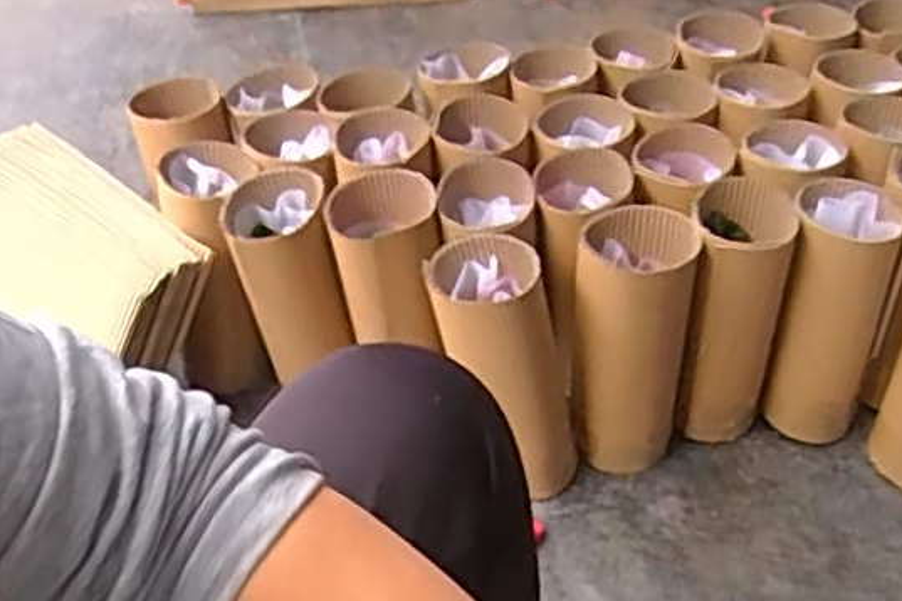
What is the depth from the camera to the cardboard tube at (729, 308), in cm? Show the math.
Opposite edges: (748, 177), (727, 441)
Actual span across the view ≈ 24.1 cm
Span in pixels = √((748 - 727)² + (441 - 177)²) = 265 px
Focal length ≈ 1010 px
Distance = focal length · actual span / span in pixels = 1010 · 24.1 / 265 = 91.9 cm
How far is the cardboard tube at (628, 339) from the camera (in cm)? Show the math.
Opposite edges: (645, 204), (603, 471)
Actual span across the view ≈ 24.3 cm
Span in pixels = √((645 - 603)² + (471 - 204)²) = 270 px
Distance = focal length · actual span / span in pixels = 1010 · 24.3 / 270 = 90.9 cm
